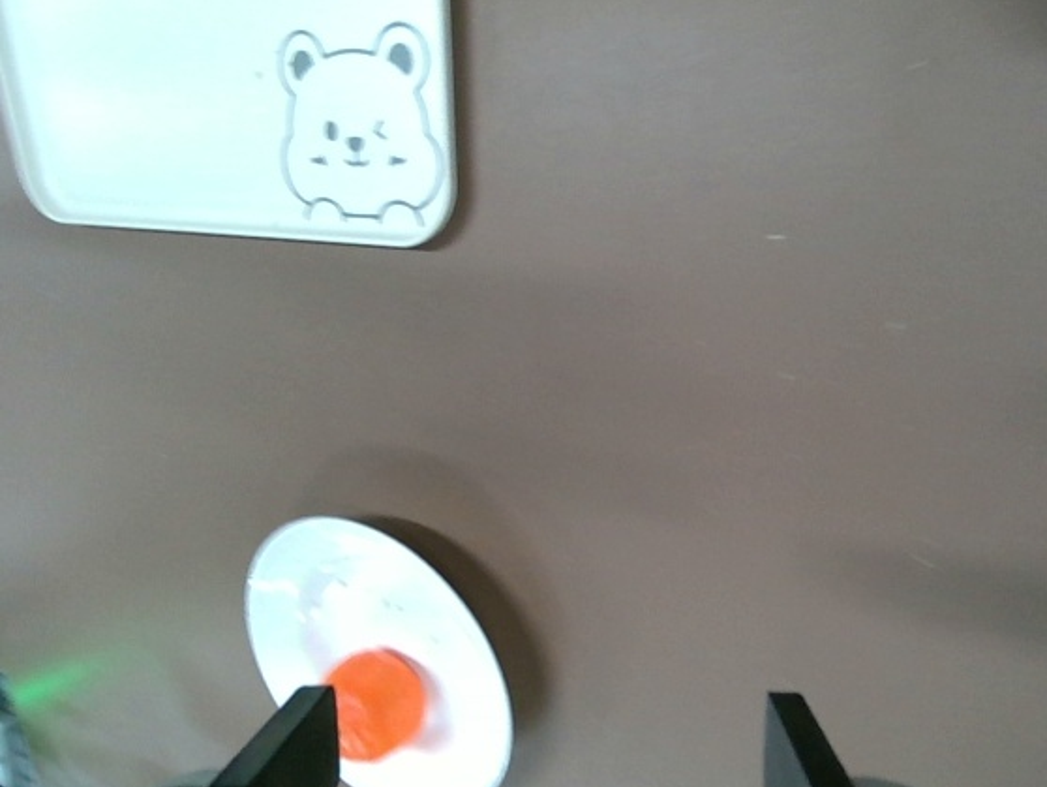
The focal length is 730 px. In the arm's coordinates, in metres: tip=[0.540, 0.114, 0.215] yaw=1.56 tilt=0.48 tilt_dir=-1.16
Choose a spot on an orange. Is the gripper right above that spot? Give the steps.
Orange: at (376, 701)
Spot straight below the gripper: (775, 439)
Error right in the picture ≈ -0.244 m
Error up in the picture ≈ -0.202 m
Picture right, in the arm's axes = (cos(yaw), sin(yaw)) = (cos(1.56), sin(1.56)) = (0.011, 1.000)
Picture up, in the arm's axes = (-sin(yaw), cos(yaw)) = (-1.000, 0.011)
Move = error right * picture right + error up * picture up = -0.244 * (0.011, 1.000) + (-0.202) * (-1.000, 0.011) = (0.199, -0.246) m
Goal = tip + move = (0.540, 0.114) + (0.199, -0.246) = (0.739, -0.132) m
Distance to move = sqrt(0.199^2 + (-0.246)^2) = 0.316 m
Lined up (within 0.02 m)? 0.316 >= 0.02, so no
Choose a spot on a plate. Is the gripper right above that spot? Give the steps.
Plate: at (308, 586)
Spot straight below the gripper: (775, 439)
Error right in the picture ≈ -0.326 m
Error up in the picture ≈ -0.150 m
Picture right, in the arm's axes = (cos(yaw), sin(yaw)) = (cos(1.56), sin(1.56)) = (0.011, 1.000)
Picture up, in the arm's axes = (-sin(yaw), cos(yaw)) = (-1.000, 0.011)
Move = error right * picture right + error up * picture up = -0.326 * (0.011, 1.000) + (-0.150) * (-1.000, 0.011) = (0.146, -0.328) m
Goal = tip + move = (0.540, 0.114) + (0.146, -0.328) = (0.686, -0.214) m
Distance to move = sqrt(0.146^2 + (-0.328)^2) = 0.359 m
Lined up (within 0.02 m)? 0.359 >= 0.02, so no
